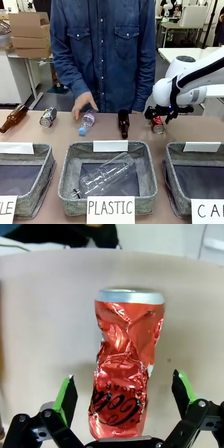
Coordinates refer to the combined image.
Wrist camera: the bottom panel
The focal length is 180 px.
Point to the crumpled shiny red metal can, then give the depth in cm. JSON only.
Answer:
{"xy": [124, 373], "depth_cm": 12.1}

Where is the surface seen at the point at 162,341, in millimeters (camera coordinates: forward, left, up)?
(158, -45, -5)

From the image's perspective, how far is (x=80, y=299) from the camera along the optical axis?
0.520ft

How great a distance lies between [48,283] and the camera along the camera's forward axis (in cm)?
15.9

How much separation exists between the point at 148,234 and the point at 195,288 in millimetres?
623

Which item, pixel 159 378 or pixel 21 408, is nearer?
pixel 159 378

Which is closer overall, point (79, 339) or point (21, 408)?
point (79, 339)

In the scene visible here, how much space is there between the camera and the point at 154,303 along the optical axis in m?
0.11

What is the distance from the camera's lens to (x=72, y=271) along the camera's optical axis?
0.15 metres

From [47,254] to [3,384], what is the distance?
6.34 inches

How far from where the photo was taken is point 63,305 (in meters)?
0.16

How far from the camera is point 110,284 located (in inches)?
6.02

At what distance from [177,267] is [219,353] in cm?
9.2

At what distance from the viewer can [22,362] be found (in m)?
0.18

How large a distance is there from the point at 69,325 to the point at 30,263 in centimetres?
7.4

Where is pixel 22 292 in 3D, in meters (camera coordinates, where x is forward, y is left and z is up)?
(0.164, 0.091, 0.044)

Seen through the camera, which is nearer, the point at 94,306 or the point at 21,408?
the point at 94,306

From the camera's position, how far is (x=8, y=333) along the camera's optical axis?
175mm
